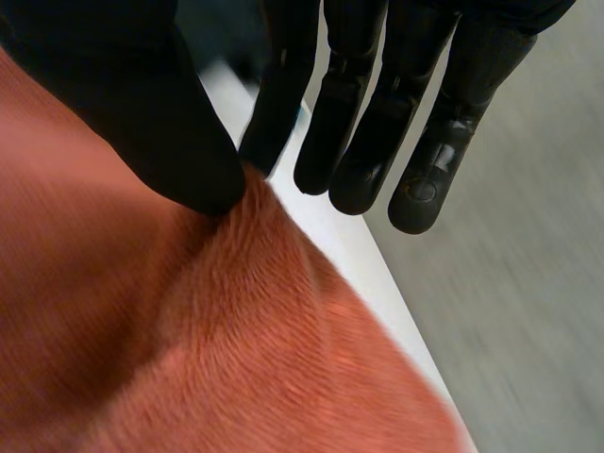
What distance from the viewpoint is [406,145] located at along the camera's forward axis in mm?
686

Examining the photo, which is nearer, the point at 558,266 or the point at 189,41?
the point at 189,41

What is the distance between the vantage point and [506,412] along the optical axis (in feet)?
1.73

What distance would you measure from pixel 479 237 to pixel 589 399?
0.827ft

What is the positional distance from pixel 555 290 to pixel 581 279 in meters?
0.04

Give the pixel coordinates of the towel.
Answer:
[189, 359]

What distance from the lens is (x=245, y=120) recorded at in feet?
1.52

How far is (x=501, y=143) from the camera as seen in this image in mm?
599

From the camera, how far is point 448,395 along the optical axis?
1.835 ft

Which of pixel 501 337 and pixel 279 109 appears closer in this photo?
pixel 279 109

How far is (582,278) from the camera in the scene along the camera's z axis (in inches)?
20.06

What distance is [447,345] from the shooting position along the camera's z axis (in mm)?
585

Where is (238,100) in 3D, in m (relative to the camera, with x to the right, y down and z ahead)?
(-0.078, -0.158, 0.477)

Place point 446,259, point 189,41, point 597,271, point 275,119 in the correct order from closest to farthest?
point 275,119
point 189,41
point 597,271
point 446,259

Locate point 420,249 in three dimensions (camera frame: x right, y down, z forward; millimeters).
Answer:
(209, 45, 638)

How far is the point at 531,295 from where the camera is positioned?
0.54 metres

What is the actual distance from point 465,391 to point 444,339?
0.08m

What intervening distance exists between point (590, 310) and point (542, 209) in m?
0.15
